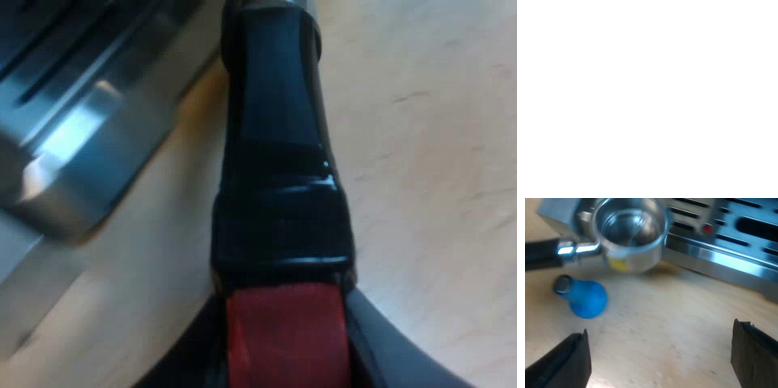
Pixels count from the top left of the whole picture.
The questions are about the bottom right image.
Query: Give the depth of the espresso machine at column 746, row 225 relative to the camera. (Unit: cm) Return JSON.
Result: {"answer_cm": 26.7}
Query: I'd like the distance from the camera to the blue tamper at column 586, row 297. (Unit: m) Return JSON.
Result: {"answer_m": 0.291}
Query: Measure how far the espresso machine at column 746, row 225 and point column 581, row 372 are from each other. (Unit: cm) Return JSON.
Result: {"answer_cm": 23.9}
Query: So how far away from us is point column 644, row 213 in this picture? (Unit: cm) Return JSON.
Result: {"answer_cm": 24.3}
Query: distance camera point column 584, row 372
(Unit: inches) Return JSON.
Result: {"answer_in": 4.0}
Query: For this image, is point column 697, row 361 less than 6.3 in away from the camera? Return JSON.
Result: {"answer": false}
